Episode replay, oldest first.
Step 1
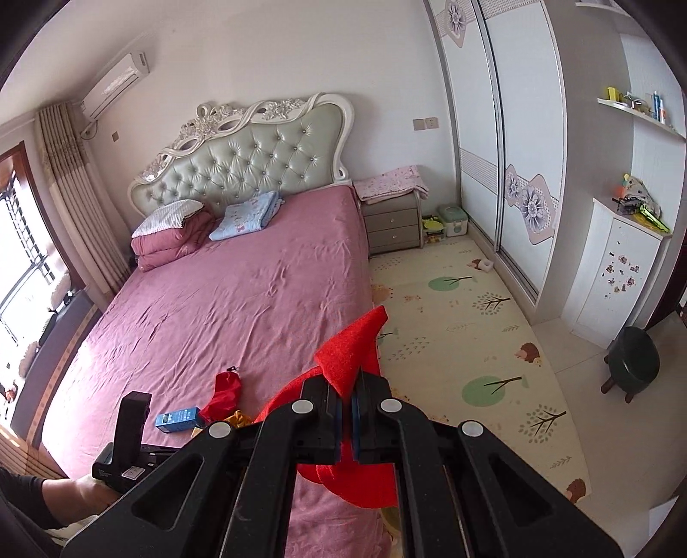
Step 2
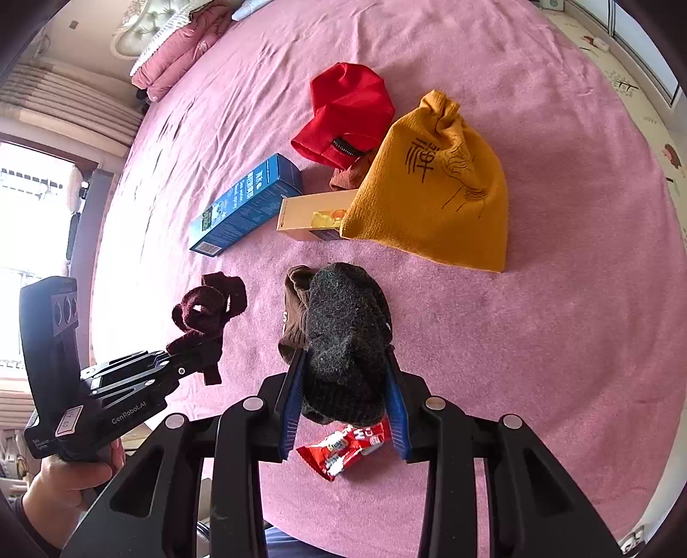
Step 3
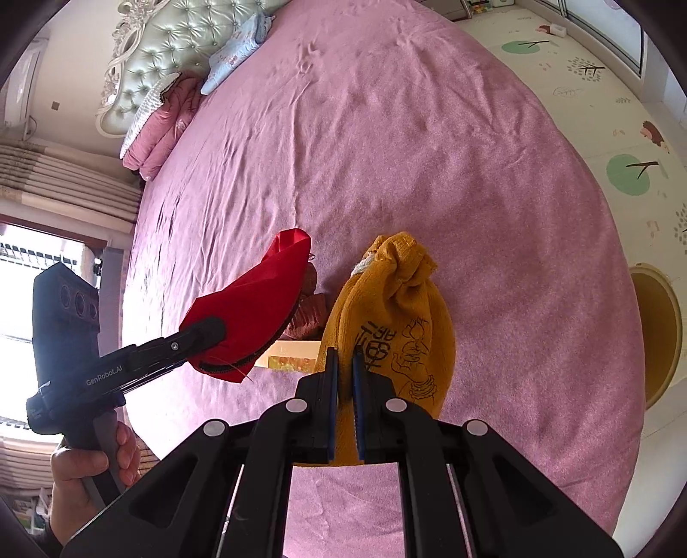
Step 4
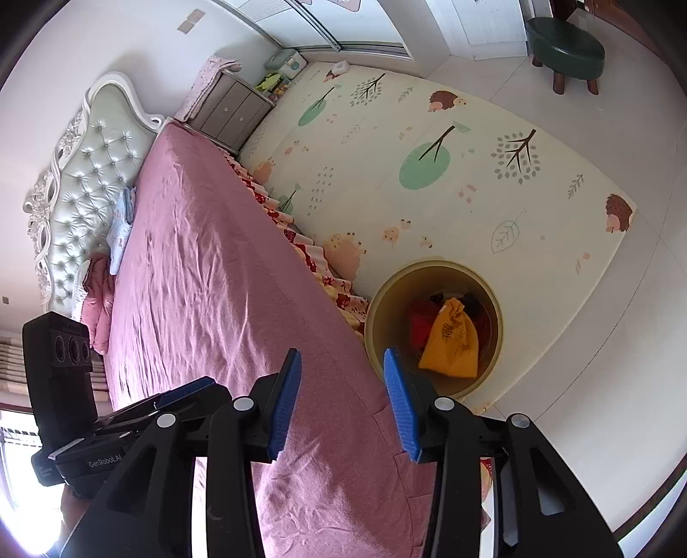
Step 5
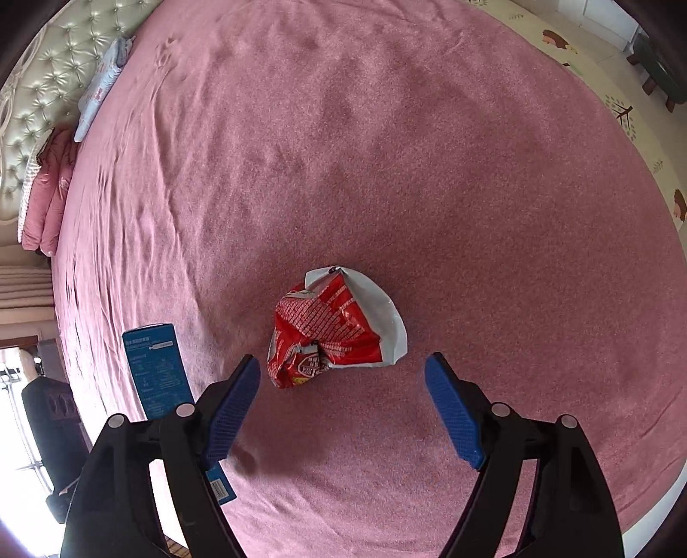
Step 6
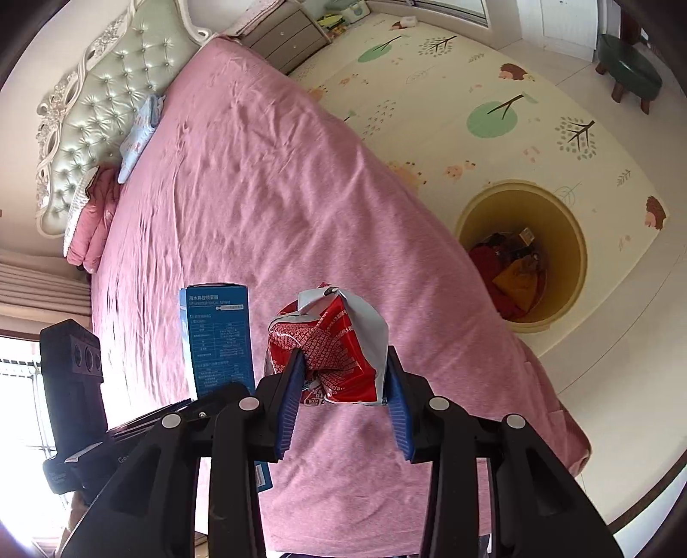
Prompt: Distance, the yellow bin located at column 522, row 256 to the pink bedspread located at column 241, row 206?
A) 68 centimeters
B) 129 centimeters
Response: A

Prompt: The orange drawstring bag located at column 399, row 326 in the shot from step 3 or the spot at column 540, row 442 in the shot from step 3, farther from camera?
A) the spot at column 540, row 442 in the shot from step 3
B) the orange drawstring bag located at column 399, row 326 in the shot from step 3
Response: A

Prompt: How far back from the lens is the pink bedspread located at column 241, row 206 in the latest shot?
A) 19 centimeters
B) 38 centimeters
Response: B

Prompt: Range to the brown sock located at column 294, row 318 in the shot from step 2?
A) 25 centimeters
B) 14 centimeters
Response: A

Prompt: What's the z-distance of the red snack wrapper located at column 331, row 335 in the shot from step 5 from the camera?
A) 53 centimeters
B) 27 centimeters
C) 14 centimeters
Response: C

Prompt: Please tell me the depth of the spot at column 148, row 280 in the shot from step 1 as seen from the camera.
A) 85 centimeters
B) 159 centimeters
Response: B

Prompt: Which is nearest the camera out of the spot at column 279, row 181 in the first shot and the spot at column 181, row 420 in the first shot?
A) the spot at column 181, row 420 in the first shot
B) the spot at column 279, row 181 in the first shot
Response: A

